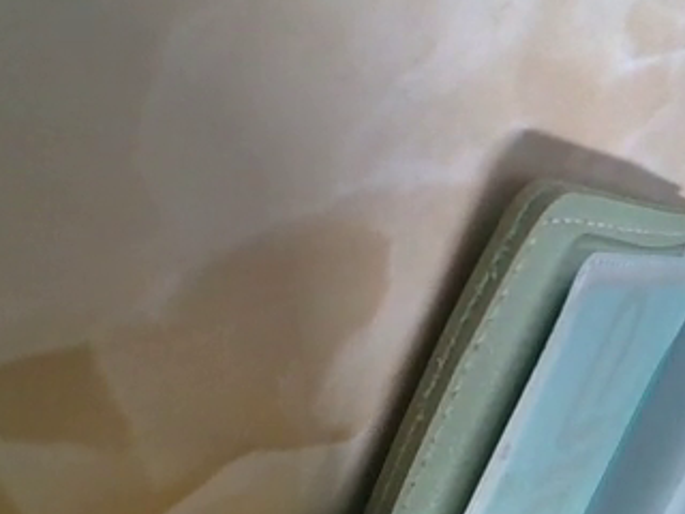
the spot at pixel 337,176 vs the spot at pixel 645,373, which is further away The spot at pixel 645,373 is the farther one.
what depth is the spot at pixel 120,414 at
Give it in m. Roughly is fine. Somewhere near 0.06 m.
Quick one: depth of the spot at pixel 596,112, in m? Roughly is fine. Depth: 0.10 m.
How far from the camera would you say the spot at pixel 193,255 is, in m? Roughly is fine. Maybe 0.06 m.
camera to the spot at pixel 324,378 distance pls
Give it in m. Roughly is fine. Approximately 0.08 m.
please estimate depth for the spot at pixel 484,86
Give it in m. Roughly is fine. The depth is 0.08 m.
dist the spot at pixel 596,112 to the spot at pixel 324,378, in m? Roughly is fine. About 0.04 m apart.
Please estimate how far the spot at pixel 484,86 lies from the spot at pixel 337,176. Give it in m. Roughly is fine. I get 0.02 m.
